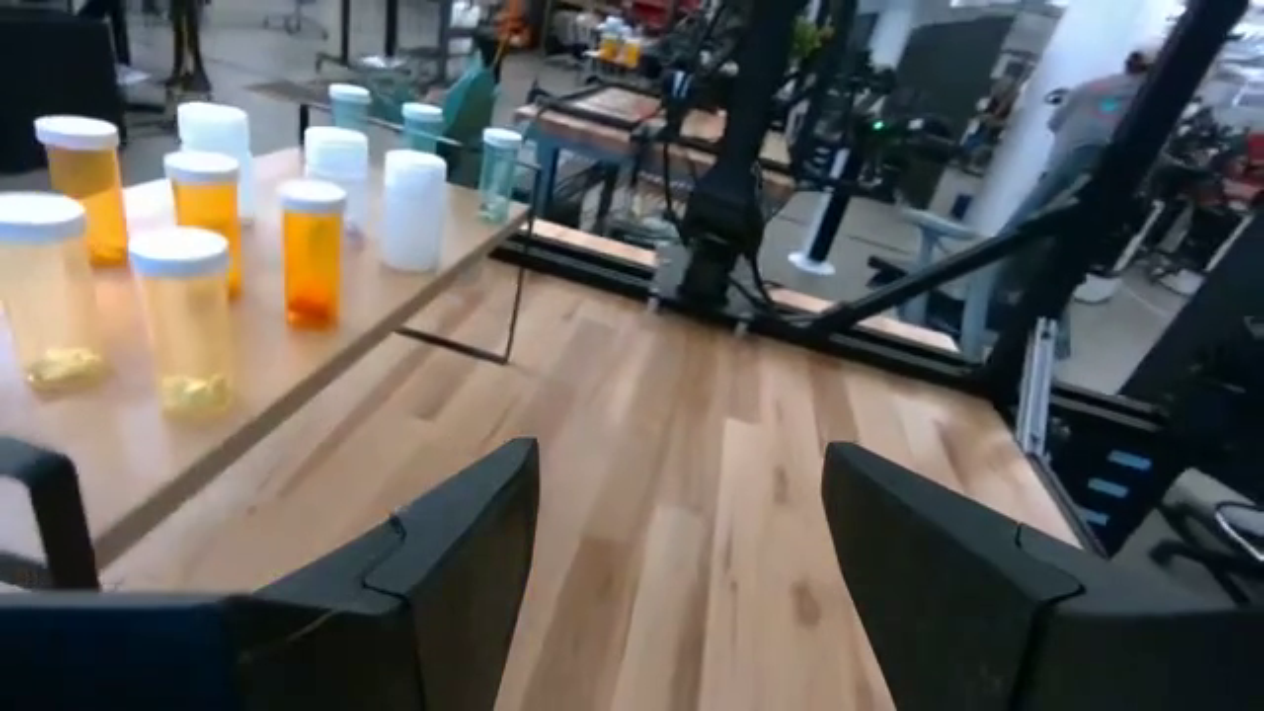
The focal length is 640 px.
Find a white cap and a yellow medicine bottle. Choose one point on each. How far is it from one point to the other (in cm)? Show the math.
White cap: pixel (42, 216), depth ≈ 19.4 cm
Yellow medicine bottle: pixel (313, 198), depth ≈ 26.9 cm
Offset across the image ≈ 5.2 cm
Depth offset = 26.9 − 19.4 = 7.5 cm
Distance = √(offset across the image² + depth offset²) = √(5.2² + 7.5²) = 9.1 cm
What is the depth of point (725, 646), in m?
0.368
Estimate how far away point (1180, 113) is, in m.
0.585
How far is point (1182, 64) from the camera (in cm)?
56.7
